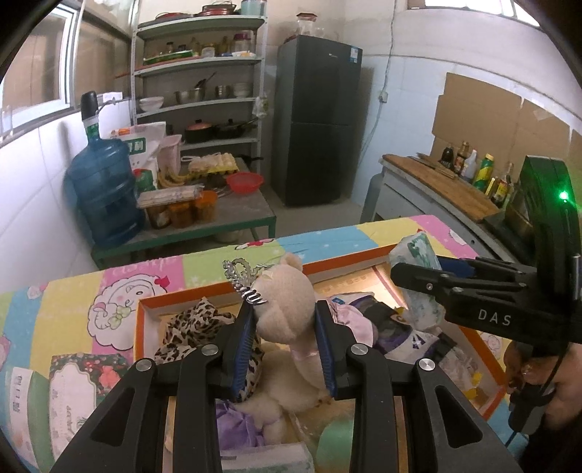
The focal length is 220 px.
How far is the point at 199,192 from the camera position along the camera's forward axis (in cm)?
76.6

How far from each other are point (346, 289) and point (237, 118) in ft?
6.46

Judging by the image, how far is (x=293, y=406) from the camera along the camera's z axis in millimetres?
110

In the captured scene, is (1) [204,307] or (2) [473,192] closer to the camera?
(1) [204,307]

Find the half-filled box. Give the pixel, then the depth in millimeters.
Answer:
[140,327], 152 millimeters

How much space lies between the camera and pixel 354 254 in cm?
23.6

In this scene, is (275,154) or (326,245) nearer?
(326,245)

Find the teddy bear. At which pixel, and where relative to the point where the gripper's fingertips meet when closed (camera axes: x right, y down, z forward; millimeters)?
[280,309], offset (-3, -6, -28)

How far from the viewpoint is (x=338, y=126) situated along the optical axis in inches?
62.87

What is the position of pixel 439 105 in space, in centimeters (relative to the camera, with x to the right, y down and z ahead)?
(96.8, -90.8, 95.4)

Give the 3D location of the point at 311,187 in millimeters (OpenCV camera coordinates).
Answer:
(211, -530, 1895)

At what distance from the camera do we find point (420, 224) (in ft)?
1.19

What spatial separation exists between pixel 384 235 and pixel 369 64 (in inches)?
77.16

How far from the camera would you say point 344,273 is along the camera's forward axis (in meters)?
0.24

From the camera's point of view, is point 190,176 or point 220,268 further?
point 190,176

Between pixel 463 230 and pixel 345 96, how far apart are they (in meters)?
1.38

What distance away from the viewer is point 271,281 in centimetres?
10.9

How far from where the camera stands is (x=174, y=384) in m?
0.06

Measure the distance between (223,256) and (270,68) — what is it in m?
2.00
